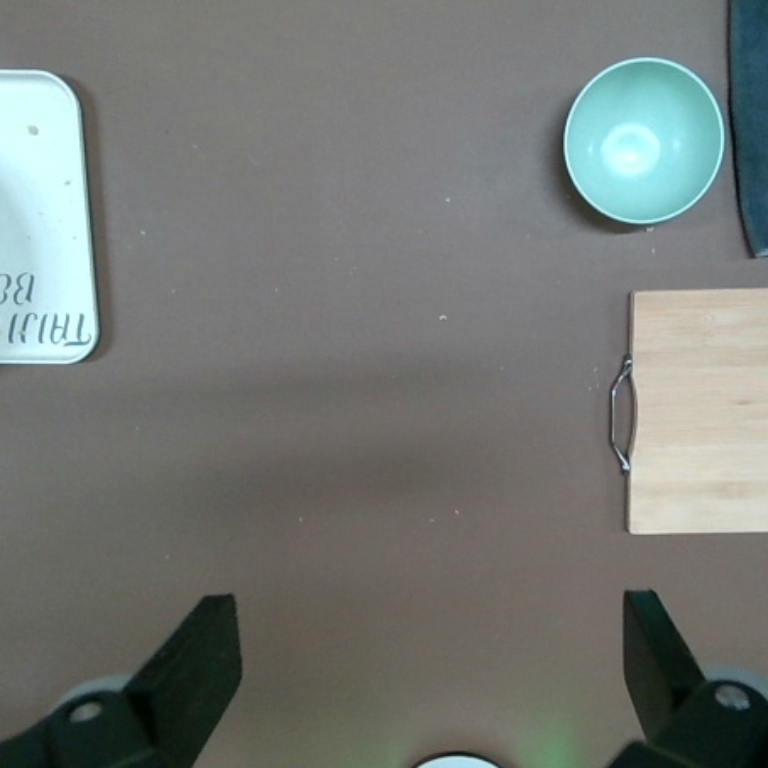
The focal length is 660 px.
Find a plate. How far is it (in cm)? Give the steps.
Position in the image: (10, 230)
Endpoints: (14, 71), (14, 362)
Apparent size = 362 - 71 = 291 px
True size ≈ 26.6 cm
Distance = focal length × true size / apparent size = 660 × 26.6 / 291 = 60.3 cm
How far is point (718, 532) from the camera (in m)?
0.640
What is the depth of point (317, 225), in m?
0.604
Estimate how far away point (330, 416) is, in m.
0.633
